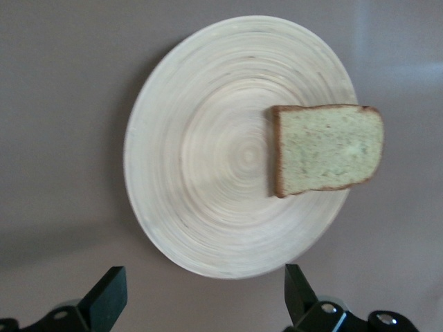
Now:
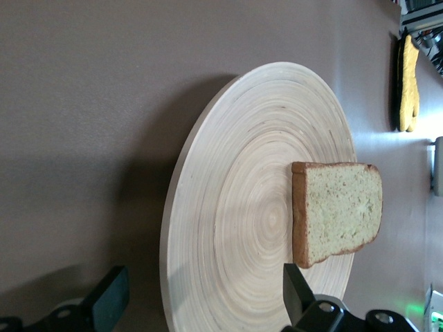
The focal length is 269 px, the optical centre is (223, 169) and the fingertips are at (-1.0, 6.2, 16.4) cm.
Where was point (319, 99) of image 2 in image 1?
[297, 43]
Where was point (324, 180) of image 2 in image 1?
[302, 122]
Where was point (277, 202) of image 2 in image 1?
[253, 141]
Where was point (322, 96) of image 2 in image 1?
[301, 39]
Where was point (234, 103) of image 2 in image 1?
[182, 62]
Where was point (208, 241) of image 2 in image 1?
[174, 168]
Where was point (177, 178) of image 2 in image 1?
[128, 124]
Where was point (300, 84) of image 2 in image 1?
[267, 32]
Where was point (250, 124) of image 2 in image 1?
[210, 77]
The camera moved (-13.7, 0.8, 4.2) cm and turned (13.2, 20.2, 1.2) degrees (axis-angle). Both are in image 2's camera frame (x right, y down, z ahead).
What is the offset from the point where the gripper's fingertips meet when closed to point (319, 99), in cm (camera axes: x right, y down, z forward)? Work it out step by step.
Match in image 1: (297, 43)
Lens distortion: small
Without the rotation = (297, 43) rotated by (-13.2, -20.2, -1.2) degrees = (196, 115)
Parallax in x = 196 − 319 = -123 px
Pixels from centre = 196 − 223 = -27 px
Depth = (focal length × move right − pixels from centre × move ahead) / parallax = (269 × (-13.7) − (-27) × 4.2) / (-123) = (-3685.3 − (-113.4)) / (-123) = -3571.9 / (-123) = 29.0 cm
Right of the camera = (x − centre x) × depth / focal length = (319 − 223) × 29.0 / 269 = 10.3 cm
Down from the camera = (y − centre y) × depth / focal length = (99 − 169) × 29.0 / 269 = -7.5 cm
Offset = (right, down, depth) − fingertips = (10.3, -7.5, 29.0) − (-1.0, 6.2, 16.4) = (11.3, -13.7, 12.6) cm
Would the fingertips close on that exact spot? no
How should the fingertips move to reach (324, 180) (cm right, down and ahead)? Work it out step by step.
Match in image 1: (302, 122)
Lens distortion: small
Without the rotation = (302, 122) rotated by (-13.2, -20.2, -1.2) degrees = (204, 185)
Parallax in x = 204 − 324 = -120 px
Pixels from centre = 204 − 223 = -19 px
Depth = (focal length × move right − pixels from centre × move ahead) / parallax = (269 × (-13.7) − (-19) × 4.2) / (-120) = (-3685.3 − (-79.8)) / (-120) = -3605.5 / (-120) = 30.0 cm
Right of the camera = (x − centre x) × depth / focal length = (324 − 223) × 30.0 / 269 = 11.3 cm
Down from the camera = (y − centre y) × depth / focal length = (180 − 169) × 30.0 / 269 = 1.2 cm
Offset = (right, down, depth) − fingertips = (11.3, 1.2, 30.0) − (-1.0, 6.2, 16.4) = (12.3, -5.0, 13.6) cm
Would the fingertips close on that exact spot? no
